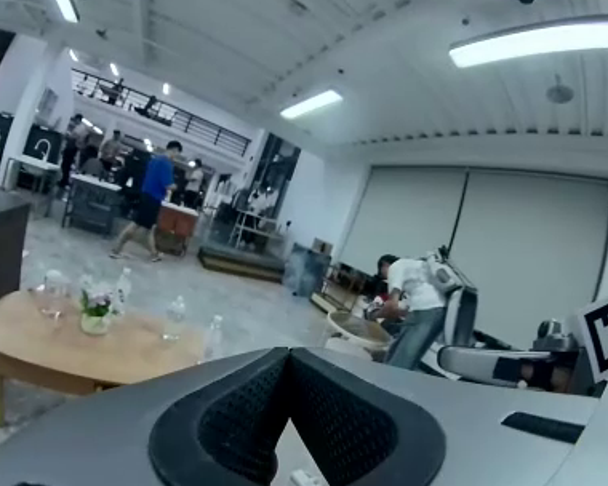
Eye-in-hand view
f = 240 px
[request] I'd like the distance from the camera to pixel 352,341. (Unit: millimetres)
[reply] Estimated at 2151 millimetres.
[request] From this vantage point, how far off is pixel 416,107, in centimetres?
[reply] It's roughly 248.8 centimetres from the lens.
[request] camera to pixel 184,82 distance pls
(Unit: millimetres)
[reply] Depth: 3044 millimetres.
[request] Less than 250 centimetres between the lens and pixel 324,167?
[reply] Nope
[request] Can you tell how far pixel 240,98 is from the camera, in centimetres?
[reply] It's roughly 356.0 centimetres from the lens.
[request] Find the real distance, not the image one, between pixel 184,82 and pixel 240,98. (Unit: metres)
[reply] Just about 0.944 metres.
